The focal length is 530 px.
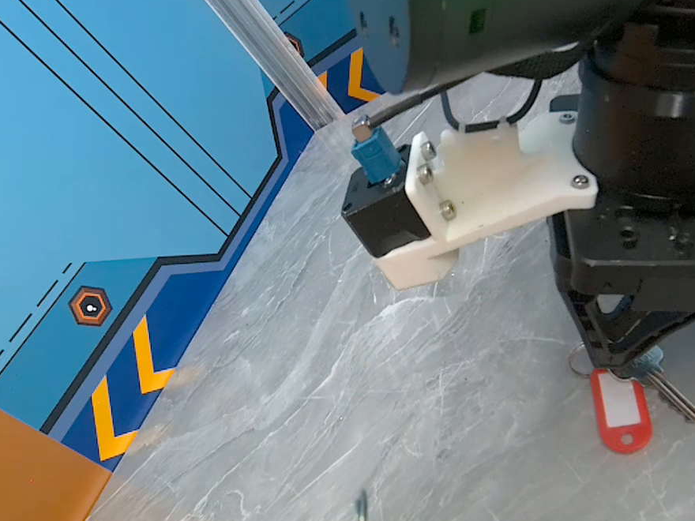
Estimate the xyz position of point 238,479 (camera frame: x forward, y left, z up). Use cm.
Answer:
(40.9, 8.5, -16.2)

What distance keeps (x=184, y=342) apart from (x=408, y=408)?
439mm

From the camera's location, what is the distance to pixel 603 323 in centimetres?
22.5

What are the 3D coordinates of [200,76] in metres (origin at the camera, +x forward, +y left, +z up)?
(0.784, 0.211, 0.244)

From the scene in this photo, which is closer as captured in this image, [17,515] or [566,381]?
[566,381]

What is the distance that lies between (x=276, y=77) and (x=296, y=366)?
1.794 feet

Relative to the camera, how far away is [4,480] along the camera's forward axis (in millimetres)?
542

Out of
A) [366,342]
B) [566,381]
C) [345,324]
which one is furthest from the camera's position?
[345,324]

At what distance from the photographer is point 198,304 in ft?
2.369

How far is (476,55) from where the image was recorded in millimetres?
124

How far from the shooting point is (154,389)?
26.01 inches

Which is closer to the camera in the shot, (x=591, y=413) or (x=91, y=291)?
(x=591, y=413)

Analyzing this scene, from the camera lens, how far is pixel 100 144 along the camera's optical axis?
2.203 feet

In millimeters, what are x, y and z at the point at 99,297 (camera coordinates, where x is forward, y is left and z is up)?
(638, 295, -43)

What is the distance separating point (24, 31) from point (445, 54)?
67.5cm

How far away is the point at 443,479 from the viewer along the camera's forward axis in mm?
286

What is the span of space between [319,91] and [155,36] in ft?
0.831

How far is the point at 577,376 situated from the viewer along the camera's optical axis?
0.894 ft

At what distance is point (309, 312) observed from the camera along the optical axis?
50.2cm

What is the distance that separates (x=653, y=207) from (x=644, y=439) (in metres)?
0.112

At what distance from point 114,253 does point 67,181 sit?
93 mm

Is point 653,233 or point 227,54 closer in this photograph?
point 653,233

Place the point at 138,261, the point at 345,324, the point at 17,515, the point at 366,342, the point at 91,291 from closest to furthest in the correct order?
the point at 366,342
the point at 345,324
the point at 17,515
the point at 91,291
the point at 138,261
